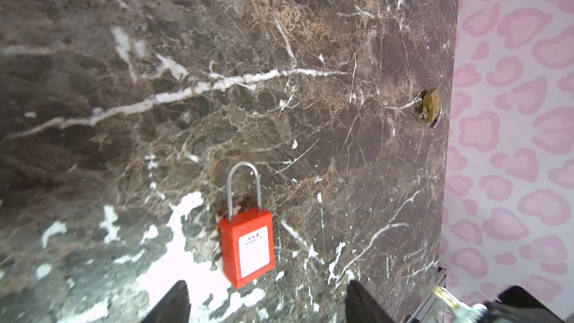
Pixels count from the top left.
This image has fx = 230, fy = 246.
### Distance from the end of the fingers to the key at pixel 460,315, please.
15.1 cm

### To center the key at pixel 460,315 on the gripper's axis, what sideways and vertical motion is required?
13.1 cm right, 6.7 cm down

